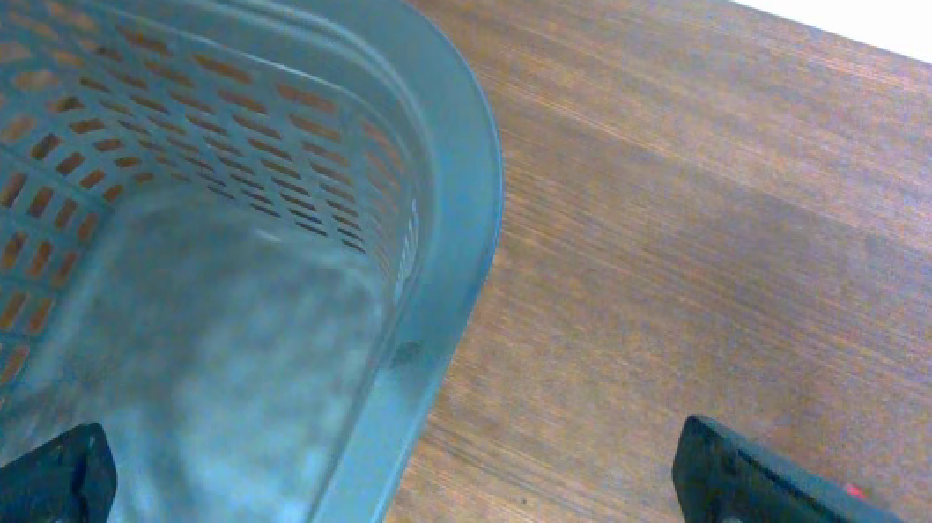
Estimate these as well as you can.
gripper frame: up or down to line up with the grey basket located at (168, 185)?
Down.
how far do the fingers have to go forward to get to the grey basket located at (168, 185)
335mm.
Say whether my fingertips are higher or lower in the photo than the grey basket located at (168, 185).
Lower.
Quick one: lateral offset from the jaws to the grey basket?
Left 173mm.
